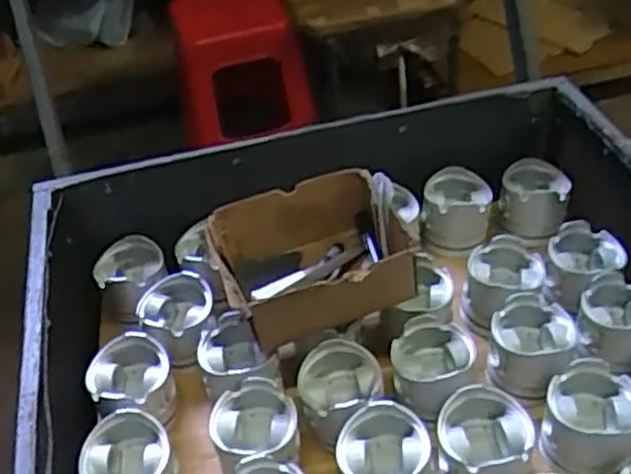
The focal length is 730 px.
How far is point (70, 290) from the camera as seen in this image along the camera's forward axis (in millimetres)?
937

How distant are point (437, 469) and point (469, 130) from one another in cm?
49.0

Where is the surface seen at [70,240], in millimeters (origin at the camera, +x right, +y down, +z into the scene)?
(-318, 4, 945)

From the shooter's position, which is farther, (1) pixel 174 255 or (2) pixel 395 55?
(2) pixel 395 55

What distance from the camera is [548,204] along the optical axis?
39.84 inches

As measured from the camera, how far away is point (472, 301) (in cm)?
89.4

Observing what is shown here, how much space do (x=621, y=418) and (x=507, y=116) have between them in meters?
0.470

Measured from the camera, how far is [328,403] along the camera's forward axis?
0.776 metres

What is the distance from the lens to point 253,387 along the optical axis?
0.791 metres

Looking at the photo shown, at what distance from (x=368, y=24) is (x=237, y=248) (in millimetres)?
896

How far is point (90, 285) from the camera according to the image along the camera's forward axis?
0.939 metres

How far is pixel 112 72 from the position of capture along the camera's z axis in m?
1.963

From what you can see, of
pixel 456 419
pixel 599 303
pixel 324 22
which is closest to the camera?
pixel 456 419

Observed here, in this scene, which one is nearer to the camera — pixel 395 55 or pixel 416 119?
pixel 416 119

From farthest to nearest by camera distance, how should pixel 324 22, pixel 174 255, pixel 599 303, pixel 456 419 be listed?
pixel 324 22
pixel 174 255
pixel 599 303
pixel 456 419

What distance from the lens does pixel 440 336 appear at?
84.0 cm

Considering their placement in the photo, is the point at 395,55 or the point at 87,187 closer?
the point at 87,187

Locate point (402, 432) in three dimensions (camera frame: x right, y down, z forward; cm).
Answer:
(9.2, 20.6, 76.1)

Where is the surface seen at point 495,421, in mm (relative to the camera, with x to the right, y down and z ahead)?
(187, 192, 754)

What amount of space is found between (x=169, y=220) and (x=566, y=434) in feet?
1.823

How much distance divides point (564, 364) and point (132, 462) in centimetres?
47.6

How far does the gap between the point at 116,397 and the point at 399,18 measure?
1.225 m

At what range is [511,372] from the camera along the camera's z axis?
0.812m
